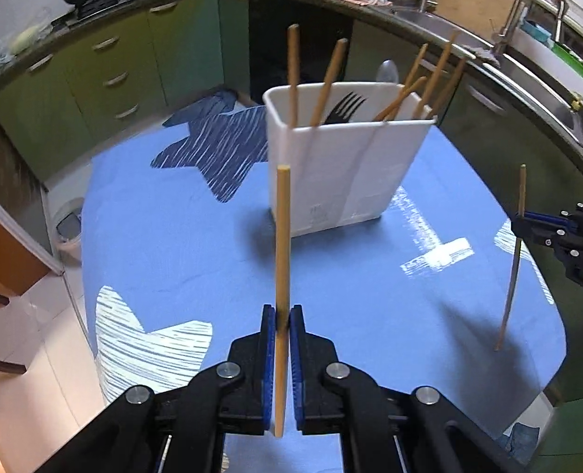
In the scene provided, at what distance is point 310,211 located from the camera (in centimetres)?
28.8

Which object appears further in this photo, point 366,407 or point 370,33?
point 370,33

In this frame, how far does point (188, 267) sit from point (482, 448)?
0.997 ft

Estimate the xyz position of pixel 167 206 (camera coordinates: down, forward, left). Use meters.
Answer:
(-0.039, 0.342, 0.158)

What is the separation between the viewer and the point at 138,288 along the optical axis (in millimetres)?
284

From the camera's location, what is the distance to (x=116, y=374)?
0.231 m

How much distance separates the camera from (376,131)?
208mm

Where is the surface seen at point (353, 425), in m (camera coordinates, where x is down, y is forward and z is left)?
(0.043, 0.055, -0.015)

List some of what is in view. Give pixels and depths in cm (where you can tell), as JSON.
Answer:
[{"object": "black fork", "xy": [346, 106], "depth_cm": 24.9}, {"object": "sink", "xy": [528, 77]}, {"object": "blue tablecloth", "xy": [189, 242], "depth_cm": 31.8}, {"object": "white utensil holder", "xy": [343, 171], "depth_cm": 24.4}, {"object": "wooden chopstick", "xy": [283, 228]}]

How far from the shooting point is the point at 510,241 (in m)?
0.350

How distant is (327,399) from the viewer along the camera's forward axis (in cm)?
6.8

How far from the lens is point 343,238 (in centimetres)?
33.2

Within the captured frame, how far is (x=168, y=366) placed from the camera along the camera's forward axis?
24.3 cm

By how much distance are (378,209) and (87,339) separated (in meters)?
1.130

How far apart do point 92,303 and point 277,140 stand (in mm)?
274

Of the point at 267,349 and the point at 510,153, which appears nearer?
the point at 267,349

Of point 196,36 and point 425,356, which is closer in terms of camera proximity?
point 425,356

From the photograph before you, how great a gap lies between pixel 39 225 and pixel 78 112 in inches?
23.76
